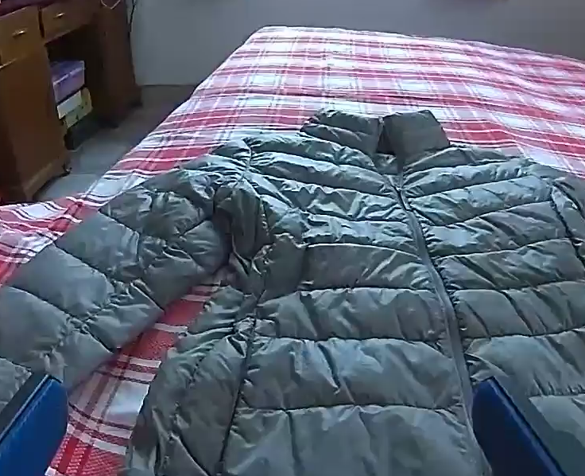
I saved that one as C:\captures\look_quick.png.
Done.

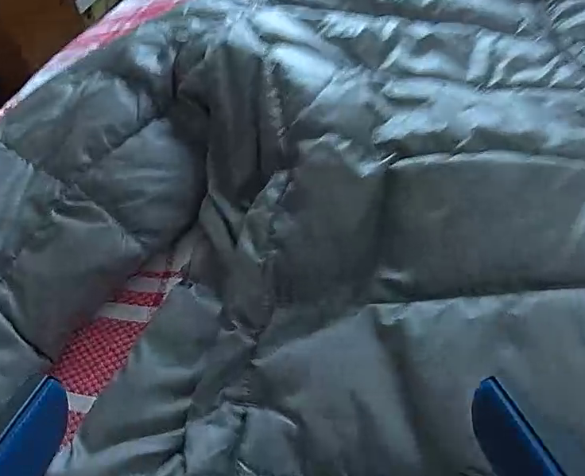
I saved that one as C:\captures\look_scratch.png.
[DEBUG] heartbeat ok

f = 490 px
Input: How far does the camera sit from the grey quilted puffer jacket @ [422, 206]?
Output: 6.6 inches
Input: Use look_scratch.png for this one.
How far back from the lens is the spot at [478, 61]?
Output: 9.4 inches
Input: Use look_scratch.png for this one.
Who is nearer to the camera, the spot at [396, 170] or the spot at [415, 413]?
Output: The spot at [415, 413]
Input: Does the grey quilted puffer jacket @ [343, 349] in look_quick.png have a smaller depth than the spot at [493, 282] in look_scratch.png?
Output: Nope
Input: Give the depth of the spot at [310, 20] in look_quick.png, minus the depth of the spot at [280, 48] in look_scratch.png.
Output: 81.8 inches
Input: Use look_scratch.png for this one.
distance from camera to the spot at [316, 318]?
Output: 6.2 inches
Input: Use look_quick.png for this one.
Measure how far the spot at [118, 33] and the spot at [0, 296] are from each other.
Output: 87.1 inches
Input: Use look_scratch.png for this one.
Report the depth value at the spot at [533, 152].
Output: 7.0 inches
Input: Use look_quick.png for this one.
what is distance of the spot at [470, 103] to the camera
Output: 36.6 inches
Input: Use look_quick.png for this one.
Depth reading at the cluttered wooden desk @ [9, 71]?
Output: 57.4 inches
